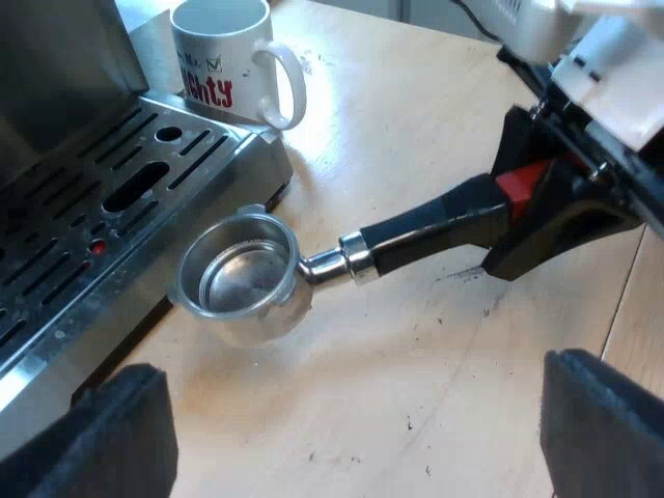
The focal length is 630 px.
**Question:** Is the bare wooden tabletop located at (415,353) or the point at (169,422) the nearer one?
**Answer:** The point at (169,422).

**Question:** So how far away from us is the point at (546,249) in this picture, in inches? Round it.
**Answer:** ~12 inches.

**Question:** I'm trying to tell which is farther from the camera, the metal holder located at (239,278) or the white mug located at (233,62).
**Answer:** The white mug.

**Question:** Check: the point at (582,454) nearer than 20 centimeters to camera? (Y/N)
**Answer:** Y.

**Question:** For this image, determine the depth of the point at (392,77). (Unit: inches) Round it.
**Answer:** ~24 inches.

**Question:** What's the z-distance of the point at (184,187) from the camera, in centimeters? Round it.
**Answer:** ~42 centimeters.

